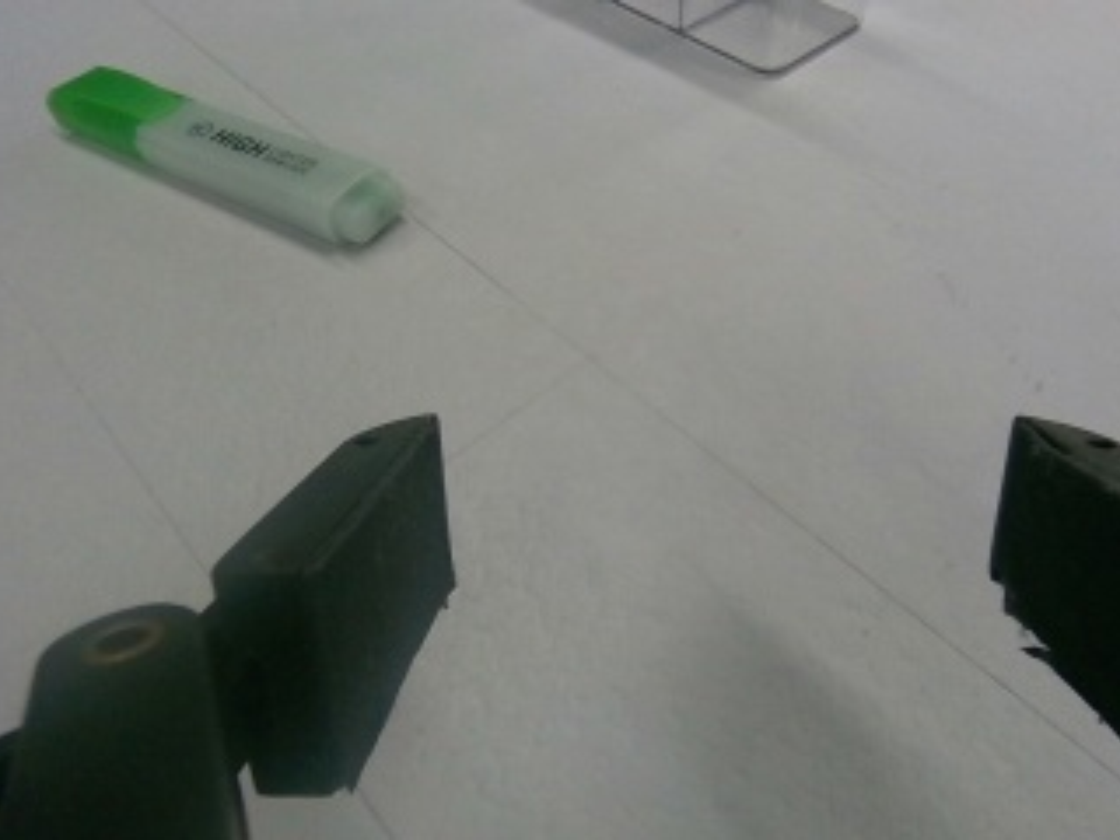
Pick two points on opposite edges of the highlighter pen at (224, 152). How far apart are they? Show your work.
True span ≈ 2.3 cm
Endpoints: (211, 190), (238, 117)
Apparent span = sqrt((238 - 211)^2 + (190 - 117)^2) = 78 px
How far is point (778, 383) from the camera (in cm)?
18.3
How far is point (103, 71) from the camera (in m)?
0.23
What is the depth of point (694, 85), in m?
0.26
